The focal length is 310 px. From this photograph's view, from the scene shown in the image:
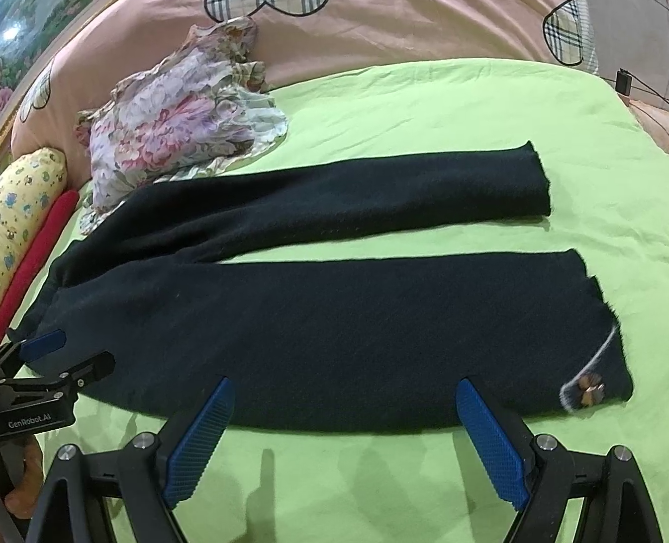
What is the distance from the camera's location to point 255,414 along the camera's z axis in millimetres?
149

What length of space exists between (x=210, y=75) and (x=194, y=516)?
0.518 meters

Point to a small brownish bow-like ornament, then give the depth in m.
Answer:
(589, 390), 0.094 m

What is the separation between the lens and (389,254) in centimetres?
21.3

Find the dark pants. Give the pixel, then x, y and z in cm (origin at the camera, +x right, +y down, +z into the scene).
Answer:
[328,334], at (-0.3, 3.4, 16.5)

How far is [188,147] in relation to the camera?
0.396 m

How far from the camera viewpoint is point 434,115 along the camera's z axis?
0.333 metres

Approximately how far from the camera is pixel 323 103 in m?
0.419

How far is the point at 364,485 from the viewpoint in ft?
0.371

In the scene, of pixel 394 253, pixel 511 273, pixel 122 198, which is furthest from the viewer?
pixel 122 198

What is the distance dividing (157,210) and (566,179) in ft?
1.284

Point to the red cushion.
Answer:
(35, 260)

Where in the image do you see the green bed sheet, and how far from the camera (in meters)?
(398, 503), 0.103 meters

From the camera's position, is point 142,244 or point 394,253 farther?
point 142,244

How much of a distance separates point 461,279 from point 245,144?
373 millimetres

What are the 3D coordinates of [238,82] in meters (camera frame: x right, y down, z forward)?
(-0.153, -0.302, 0.402)

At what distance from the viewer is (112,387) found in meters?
0.196

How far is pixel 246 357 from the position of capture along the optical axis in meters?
0.170

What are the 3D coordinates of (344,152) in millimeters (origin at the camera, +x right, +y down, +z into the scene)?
(11, -135, 328)

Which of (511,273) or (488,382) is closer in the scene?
(488,382)

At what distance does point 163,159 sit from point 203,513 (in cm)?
46.2
